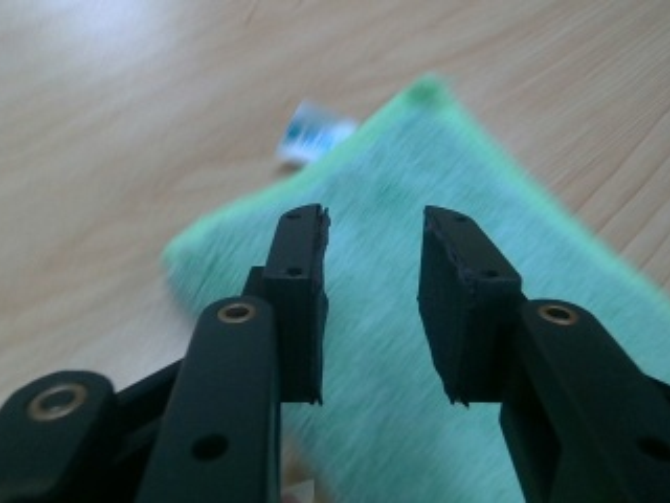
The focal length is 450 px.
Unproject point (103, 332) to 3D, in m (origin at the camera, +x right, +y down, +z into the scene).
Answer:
(-0.071, 0.025, 0.138)

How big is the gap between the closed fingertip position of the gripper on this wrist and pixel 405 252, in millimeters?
40

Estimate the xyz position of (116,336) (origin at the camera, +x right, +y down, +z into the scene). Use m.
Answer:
(-0.067, 0.026, 0.138)

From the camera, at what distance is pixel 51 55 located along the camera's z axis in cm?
17.9

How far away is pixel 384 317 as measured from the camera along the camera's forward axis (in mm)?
140

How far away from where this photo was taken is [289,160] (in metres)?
0.169

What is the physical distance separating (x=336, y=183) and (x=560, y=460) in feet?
0.394

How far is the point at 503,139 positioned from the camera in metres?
0.182

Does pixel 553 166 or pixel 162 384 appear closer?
pixel 162 384

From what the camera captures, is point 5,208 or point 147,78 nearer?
point 5,208

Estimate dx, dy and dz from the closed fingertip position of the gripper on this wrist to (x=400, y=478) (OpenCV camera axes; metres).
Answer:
(0.007, 0.058, 0.017)

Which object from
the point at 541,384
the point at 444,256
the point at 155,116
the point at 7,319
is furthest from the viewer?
the point at 155,116

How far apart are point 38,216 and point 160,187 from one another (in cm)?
4.0

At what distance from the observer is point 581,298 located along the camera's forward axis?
15.4 cm

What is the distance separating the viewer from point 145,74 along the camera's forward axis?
17.9cm

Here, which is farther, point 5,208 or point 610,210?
point 610,210

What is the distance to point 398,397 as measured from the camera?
5.16 inches

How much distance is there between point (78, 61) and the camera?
7.04 inches

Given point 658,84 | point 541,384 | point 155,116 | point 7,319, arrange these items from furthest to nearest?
point 658,84 → point 155,116 → point 7,319 → point 541,384

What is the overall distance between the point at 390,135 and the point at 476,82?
5.3 cm

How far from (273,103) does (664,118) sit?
170 mm

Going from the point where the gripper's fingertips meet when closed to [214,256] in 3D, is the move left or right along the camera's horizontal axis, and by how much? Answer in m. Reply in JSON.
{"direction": "left", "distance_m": 0.051}

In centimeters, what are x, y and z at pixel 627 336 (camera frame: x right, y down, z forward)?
(9.7, 2.8, 14.9)

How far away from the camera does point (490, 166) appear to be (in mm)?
174

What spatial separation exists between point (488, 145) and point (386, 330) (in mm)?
90

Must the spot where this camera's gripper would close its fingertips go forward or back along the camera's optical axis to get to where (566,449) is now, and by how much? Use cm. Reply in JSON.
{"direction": "back", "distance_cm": 5.8}

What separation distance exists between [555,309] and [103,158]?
6.11 inches
